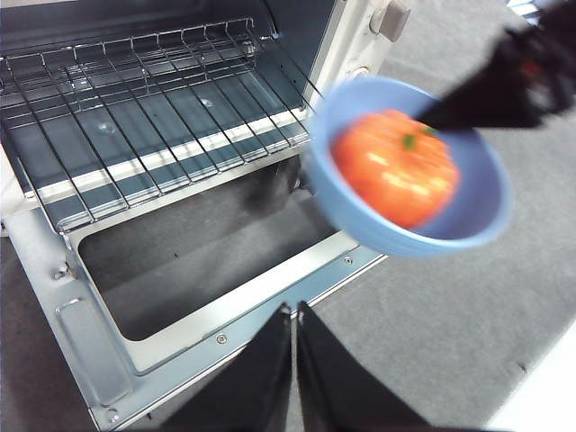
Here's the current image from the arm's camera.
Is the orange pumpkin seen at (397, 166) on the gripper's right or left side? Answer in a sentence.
To reach the orange pumpkin seen at (397, 166), the hand has to go right.

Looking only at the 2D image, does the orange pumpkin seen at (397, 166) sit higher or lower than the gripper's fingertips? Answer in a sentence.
The orange pumpkin seen at (397, 166) is higher in the 2D image.

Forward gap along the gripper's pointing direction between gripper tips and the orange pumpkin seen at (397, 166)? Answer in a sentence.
The gripper's remaining advance to be level with the orange pumpkin seen at (397, 166) is 13.2 cm.

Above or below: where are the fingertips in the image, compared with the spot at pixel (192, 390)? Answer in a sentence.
The fingertips appear above the spot at pixel (192, 390) in the image.

